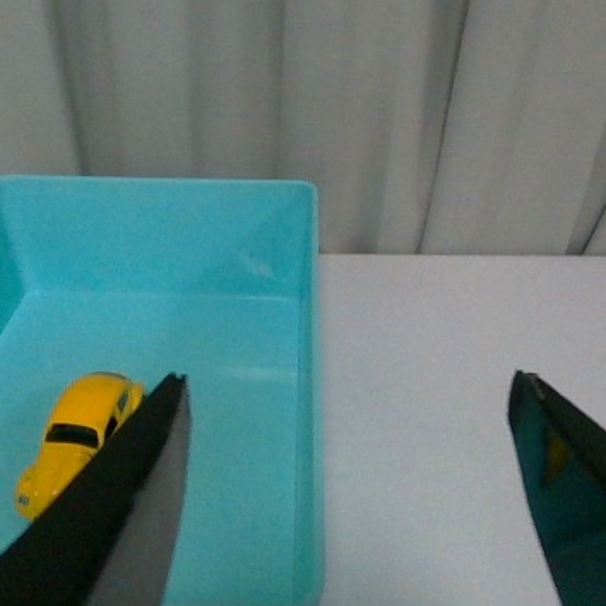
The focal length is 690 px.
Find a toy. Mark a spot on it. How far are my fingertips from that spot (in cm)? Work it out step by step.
Where the fingertips would meet: pixel (336, 378), depth ≈ 10.2 cm
Toy: pixel (96, 403), depth ≈ 39.1 cm
Forward = object depth - fingertip depth = 39.1 - 10.2 = 28.9 cm
Right of the fingertips ≈ -11.2 cm
Down from the fingertips ≈ 7.5 cm
Total distance = √(forward² + right² + down²) = √(28.9² + (-11.2)² + 7.5²) = 31.9 cm
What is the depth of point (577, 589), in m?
0.083
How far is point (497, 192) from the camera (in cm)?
56.9
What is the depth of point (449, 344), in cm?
51.0
